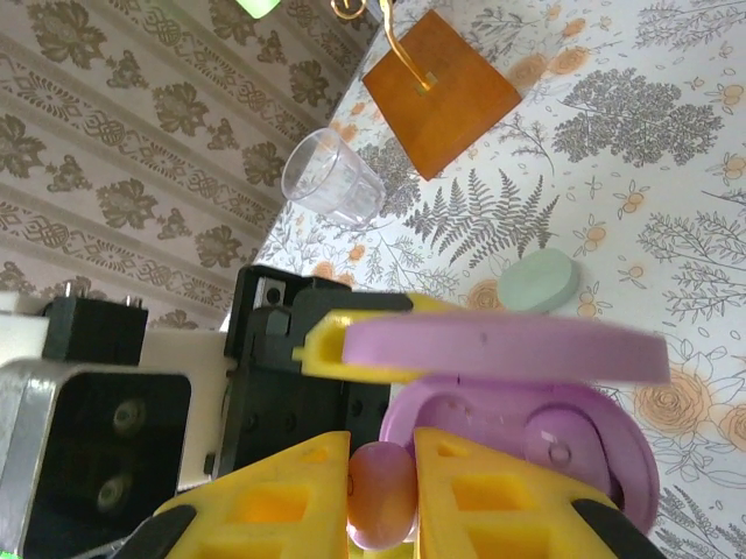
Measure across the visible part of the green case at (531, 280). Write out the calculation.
Real size: about 5.8 cm
Edge pixels: (498, 280), (578, 280)
Size in pixels = 578 - 498 = 80 px
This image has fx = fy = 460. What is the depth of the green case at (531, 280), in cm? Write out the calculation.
Depth = focal length * real size / size in pixels = 460 * 5.8 / 80 = 33.4 cm
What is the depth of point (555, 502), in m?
0.062
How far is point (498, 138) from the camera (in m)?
0.440
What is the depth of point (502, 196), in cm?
41.2
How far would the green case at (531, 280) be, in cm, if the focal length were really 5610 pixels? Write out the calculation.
Depth = focal length * real size / size in pixels = 5610 * 5.8 / 80 = 406.7 cm
